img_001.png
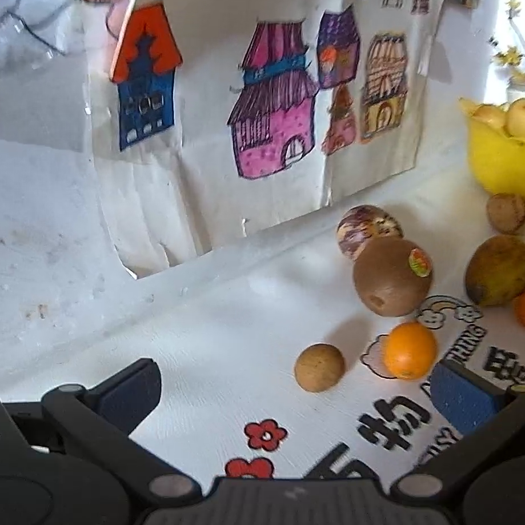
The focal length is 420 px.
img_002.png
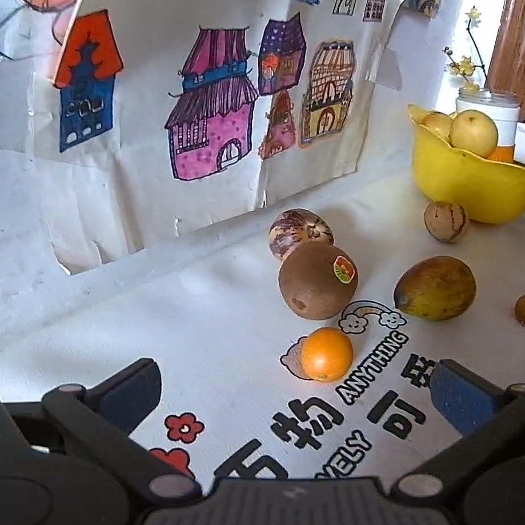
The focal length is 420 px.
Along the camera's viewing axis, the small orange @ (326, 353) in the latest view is 25.7 cm out.
